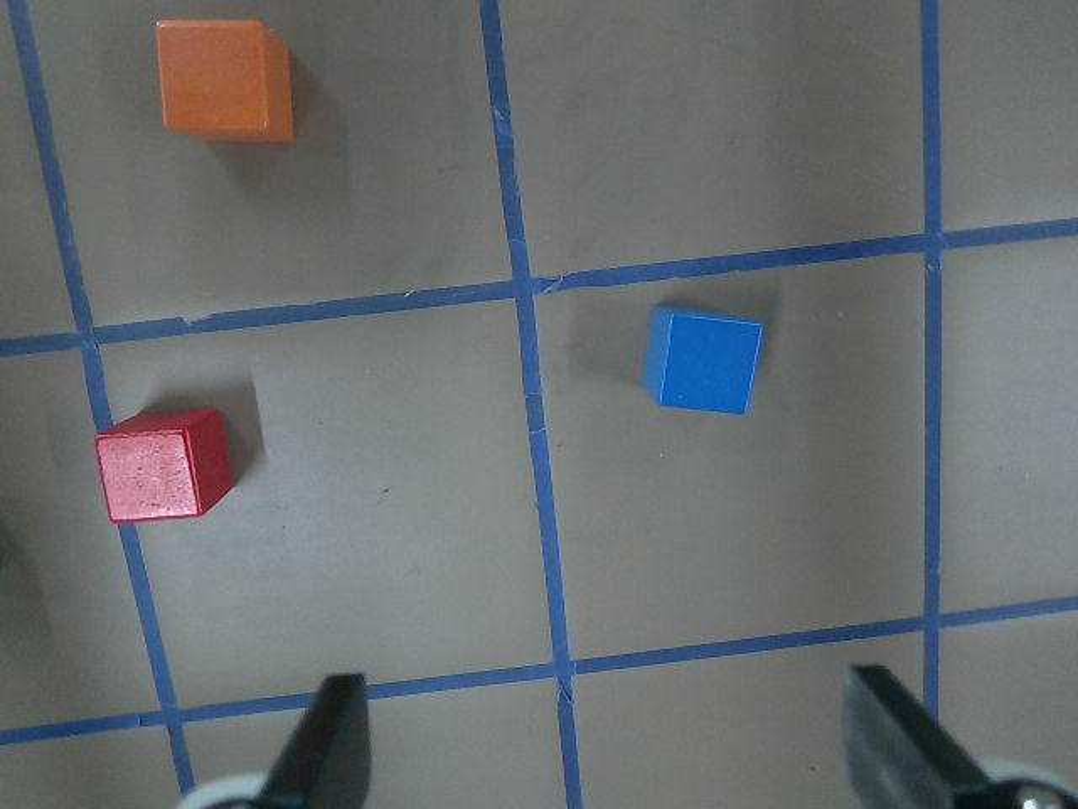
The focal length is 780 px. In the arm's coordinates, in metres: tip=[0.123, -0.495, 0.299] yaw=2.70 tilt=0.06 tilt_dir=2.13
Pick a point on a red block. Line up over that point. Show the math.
Red block: pixel (162, 462)
Going straight down, the gripper lands at: (539, 430)
Error right in the picture ≈ -0.197 m
Error up in the picture ≈ -0.002 m
Picture right, in the arm's axes = (cos(yaw), sin(yaw)) = (cos(2.70), sin(2.70)) = (-0.904, 0.427)
Picture up, in the arm's axes = (-sin(yaw), cos(yaw)) = (-0.427, -0.904)
Move = error right * picture right + error up * picture up = -0.197 * (-0.904, 0.427) + (-0.002) * (-0.427, -0.904) = (0.179, -0.082) m
New position = tip + move = (0.123, -0.495) + (0.179, -0.082) = (0.302, -0.577) m
Length of the move = sqrt(0.179^2 + (-0.082)^2) = 0.197 m
Lined up before moving (within 0.02 m)? 0.197 >= 0.02, so no
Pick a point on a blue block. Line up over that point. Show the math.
Blue block: pixel (701, 353)
Going straight down, the gripper lands at: (539, 430)
Error right in the picture ≈ 0.083 m
Error up in the picture ≈ 0.048 m
Picture right, in the arm's axes = (cos(yaw), sin(yaw)) = (cos(2.70), sin(2.70)) = (-0.904, 0.427)
Picture up, in the arm's axes = (-sin(yaw), cos(yaw)) = (-0.427, -0.904)
Move = error right * picture right + error up * picture up = 0.083 * (-0.904, 0.427) + 0.048 * (-0.427, -0.904) = (-0.096, -0.008) m
New position = tip + move = (0.123, -0.495) + (-0.096, -0.008) = (0.027, -0.503) m
Length of the move = sqrt((-0.096)^2 + (-0.008)^2) = 0.096 m
Lined up before moving (within 0.02 m)? 0.096 >= 0.02, so no
